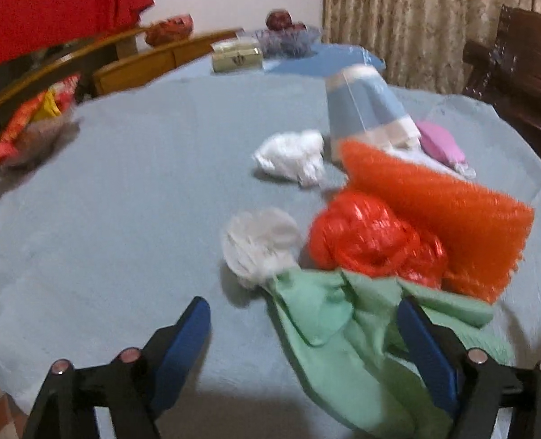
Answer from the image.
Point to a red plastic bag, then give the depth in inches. (369, 240), 5.2 inches
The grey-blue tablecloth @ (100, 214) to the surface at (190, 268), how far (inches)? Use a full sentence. The distance separating the grey-blue tablecloth @ (100, 214) and the surface at (190, 268) is roughly 5.3 inches.
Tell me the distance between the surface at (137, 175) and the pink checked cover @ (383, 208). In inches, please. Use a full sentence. I can't answer that: there isn't a pink checked cover in the photo.
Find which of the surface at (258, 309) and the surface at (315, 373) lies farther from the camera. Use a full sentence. Of the pair the surface at (258, 309) and the surface at (315, 373), the one farther out is the surface at (258, 309).
